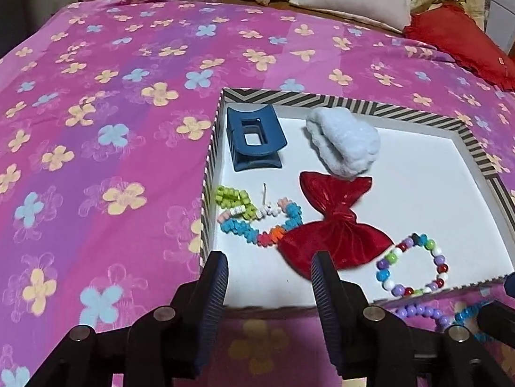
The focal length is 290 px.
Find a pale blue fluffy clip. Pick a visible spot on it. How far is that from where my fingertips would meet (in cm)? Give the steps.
Where the fingertips would meet: at (270, 260), depth ≈ 13.1 cm
Pale blue fluffy clip: at (344, 141), depth ≈ 25.8 cm
Ahead = object depth − fingertip depth = 25.8 − 13.1 = 12.7 cm
Right of the fingertips ≈ 6.7 cm
Down from the fingertips ≈ -7.4 cm
Distance = √(ahead² + right² + down²) = √(12.7² + 6.7² + (-7.4)²) = 16.2 cm
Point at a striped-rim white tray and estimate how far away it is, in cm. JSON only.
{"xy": [346, 103], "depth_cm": 31.7}
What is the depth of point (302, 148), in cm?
30.0
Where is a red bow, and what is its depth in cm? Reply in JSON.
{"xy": [334, 224], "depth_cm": 22.4}
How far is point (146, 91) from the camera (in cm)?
32.2
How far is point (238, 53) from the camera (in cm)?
43.4
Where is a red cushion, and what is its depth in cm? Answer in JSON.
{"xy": [466, 49], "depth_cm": 61.3}
